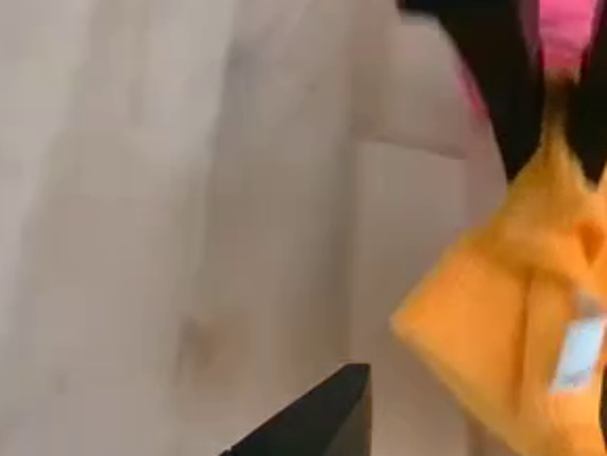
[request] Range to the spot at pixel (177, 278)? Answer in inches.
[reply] Somewhere near 8.5 inches.
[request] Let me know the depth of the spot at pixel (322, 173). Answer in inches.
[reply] Estimated at 9.6 inches.
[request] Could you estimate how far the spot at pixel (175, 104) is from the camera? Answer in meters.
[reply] Depth: 0.244 meters.
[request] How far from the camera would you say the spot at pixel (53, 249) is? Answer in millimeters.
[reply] The camera is 213 millimeters from the spot at pixel (53, 249).
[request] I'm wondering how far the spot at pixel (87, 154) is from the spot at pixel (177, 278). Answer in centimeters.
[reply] Somewhere around 4.9 centimeters.
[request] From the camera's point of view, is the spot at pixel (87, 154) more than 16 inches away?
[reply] nope
